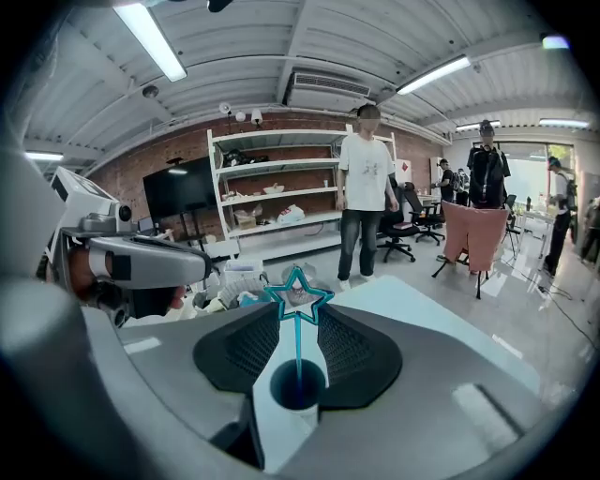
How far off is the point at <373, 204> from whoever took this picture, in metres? roughly 1.182 metres
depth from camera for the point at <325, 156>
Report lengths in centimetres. roughly 241.5 centimetres
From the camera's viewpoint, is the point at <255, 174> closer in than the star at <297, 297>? no
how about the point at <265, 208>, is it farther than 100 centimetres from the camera yes
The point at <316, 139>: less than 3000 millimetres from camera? yes
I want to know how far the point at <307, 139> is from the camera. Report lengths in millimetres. roughly 1968 millimetres
